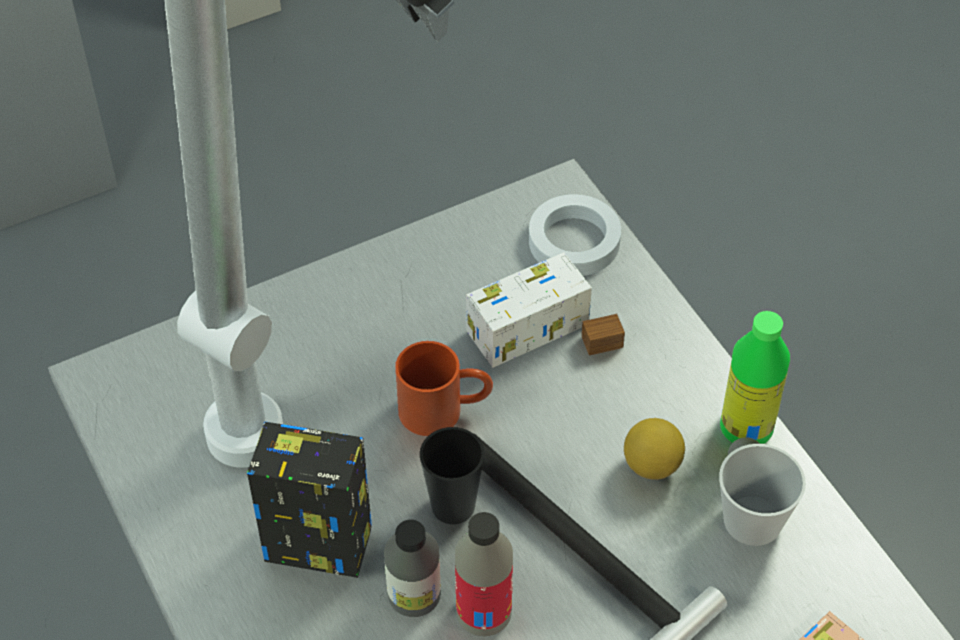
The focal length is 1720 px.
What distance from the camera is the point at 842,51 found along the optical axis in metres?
3.465

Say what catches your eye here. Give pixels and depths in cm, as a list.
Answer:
- ball [654,448]: 182.5 cm
- box [528,309]: 193.4 cm

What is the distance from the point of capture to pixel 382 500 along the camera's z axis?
1.857 m

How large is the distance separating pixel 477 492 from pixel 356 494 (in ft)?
0.521

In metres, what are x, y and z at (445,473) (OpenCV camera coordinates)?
(-0.037, 0.165, 1.843)

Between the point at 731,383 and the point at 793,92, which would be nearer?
the point at 731,383

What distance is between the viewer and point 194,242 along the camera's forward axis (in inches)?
64.69

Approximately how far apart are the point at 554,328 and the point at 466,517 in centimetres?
26.5

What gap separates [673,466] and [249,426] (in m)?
0.458

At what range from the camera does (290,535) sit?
175.5 centimetres

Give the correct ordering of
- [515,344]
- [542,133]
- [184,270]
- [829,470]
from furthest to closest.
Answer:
[542,133] > [184,270] > [829,470] > [515,344]

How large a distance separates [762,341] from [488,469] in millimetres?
326

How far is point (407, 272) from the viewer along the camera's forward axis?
2059 mm

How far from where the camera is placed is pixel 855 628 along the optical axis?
5.771 feet

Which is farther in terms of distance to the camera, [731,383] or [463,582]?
[731,383]

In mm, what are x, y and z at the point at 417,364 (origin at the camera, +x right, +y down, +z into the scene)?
(-70, 50, 1913)

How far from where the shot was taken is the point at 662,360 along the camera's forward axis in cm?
197.5

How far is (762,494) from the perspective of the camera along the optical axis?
184.9cm
